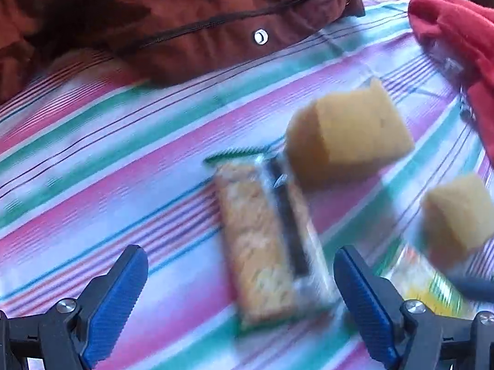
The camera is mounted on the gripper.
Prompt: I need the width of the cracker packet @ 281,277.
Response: Roughly 0.049 metres

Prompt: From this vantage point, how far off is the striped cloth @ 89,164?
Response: Roughly 0.173 metres

